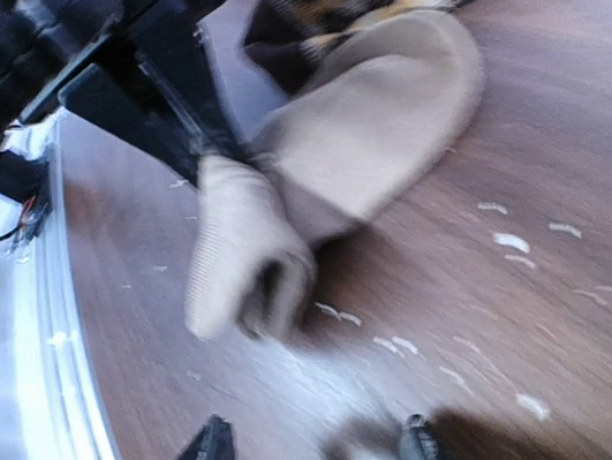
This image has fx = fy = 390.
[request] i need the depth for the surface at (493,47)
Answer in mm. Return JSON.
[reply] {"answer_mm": 128}
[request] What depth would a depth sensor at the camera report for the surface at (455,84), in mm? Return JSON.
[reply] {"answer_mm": 125}
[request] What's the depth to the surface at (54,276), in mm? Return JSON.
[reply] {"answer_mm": 298}
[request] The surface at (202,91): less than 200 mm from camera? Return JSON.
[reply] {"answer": true}
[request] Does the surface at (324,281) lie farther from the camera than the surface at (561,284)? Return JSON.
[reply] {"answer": true}
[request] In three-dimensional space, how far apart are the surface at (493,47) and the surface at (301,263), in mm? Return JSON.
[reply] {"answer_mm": 111}
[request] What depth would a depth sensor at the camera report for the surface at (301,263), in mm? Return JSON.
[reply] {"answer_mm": 101}
